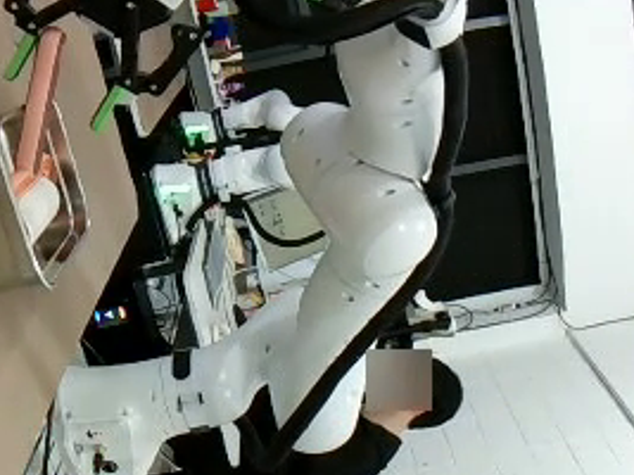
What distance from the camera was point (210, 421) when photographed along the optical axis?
3.662 feet

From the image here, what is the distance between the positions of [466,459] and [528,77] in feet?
7.046

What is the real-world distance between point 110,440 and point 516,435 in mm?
3537

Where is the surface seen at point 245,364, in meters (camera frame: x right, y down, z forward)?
(-0.093, 0.166, 1.124)

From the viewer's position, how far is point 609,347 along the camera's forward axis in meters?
4.770

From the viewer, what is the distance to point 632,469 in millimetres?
3809

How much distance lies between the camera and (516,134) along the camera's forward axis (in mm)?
5007

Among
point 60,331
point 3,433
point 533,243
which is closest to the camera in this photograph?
point 3,433

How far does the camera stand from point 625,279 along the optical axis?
16.549ft

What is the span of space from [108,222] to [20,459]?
1.594 feet

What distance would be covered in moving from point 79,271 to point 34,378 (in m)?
0.218

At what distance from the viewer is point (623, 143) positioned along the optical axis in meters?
4.775

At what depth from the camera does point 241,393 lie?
3.669 ft

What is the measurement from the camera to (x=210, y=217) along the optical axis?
2.551 meters

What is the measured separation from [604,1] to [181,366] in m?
4.117

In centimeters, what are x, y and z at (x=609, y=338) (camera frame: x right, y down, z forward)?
(171.3, 55.1, 483.8)

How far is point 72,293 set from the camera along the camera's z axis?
817 millimetres

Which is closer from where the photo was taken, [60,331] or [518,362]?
[60,331]

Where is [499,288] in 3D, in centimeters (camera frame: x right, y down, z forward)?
(115.3, 30.3, 535.9)

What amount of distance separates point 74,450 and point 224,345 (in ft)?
0.797

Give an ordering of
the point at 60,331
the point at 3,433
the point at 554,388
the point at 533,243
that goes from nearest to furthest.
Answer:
the point at 3,433 < the point at 60,331 < the point at 554,388 < the point at 533,243

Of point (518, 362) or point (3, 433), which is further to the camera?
point (518, 362)
